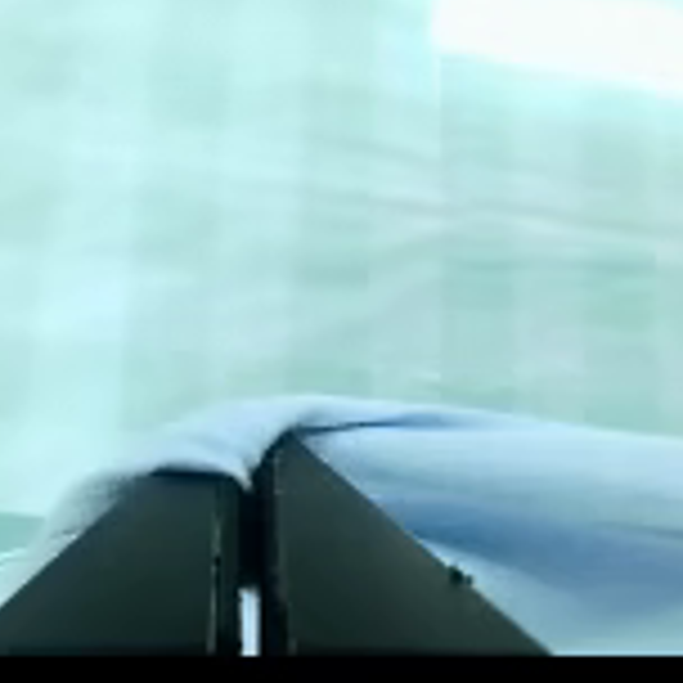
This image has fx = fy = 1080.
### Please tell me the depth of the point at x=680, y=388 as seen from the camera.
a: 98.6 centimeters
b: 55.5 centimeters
b

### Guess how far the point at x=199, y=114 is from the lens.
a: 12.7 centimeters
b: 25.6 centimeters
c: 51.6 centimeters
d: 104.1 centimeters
c

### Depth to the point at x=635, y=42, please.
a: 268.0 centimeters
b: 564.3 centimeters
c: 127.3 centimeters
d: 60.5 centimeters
d

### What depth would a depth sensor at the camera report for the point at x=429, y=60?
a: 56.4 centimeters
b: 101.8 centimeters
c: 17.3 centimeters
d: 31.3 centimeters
a

